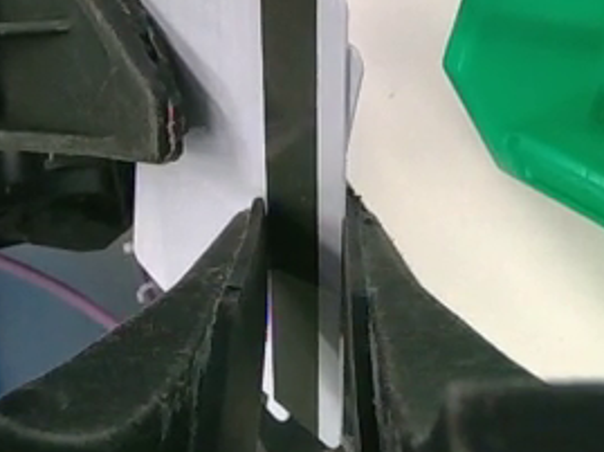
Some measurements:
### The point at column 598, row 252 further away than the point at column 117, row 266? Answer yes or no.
no

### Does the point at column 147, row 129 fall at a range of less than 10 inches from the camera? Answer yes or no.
yes

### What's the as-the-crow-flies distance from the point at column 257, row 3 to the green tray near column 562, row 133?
7.7 inches

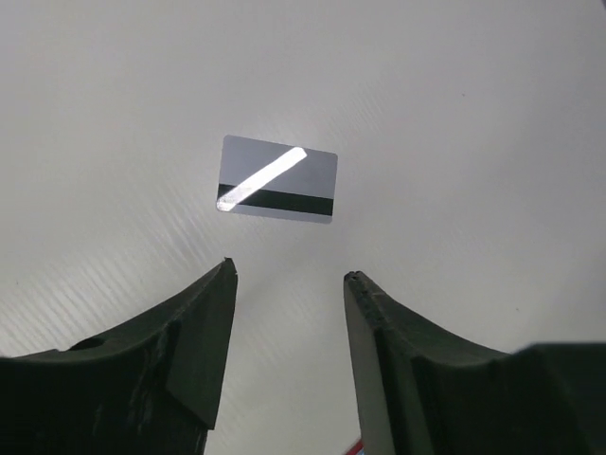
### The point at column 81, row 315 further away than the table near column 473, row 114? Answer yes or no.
no

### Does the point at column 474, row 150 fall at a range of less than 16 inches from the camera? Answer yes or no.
yes

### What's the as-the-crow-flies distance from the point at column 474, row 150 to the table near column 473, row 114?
1.2 inches

